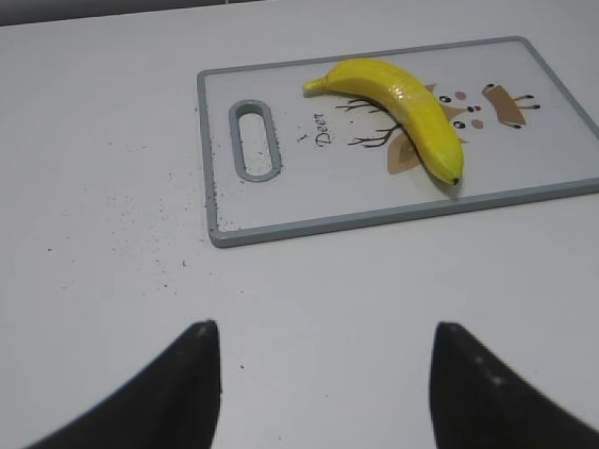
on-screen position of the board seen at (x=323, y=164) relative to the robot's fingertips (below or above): above
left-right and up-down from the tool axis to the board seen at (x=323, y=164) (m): 0.003 to the right, 0.039 down
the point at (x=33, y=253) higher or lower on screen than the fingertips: higher
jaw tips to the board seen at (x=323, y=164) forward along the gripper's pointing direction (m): 0.346
